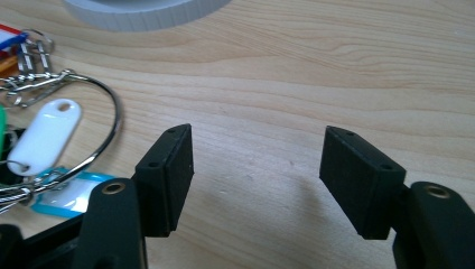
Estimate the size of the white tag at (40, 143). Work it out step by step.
Actual size ≈ 4.9 cm
Endpoints: (20, 175), (70, 100)
Size in pixels = √((70 − 20)² + (175 − 100)²) = 90 px
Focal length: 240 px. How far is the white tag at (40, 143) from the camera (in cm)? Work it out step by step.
Depth = focal length × actual size / size in pixels = 240 × 4.9 / 90 = 13.1 cm
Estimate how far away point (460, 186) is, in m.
0.115
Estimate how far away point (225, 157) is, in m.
0.126
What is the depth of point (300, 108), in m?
0.140
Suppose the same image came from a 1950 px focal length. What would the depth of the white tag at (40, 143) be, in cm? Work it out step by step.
Depth = focal length × actual size / size in pixels = 1950 × 4.9 / 90 = 106.2 cm
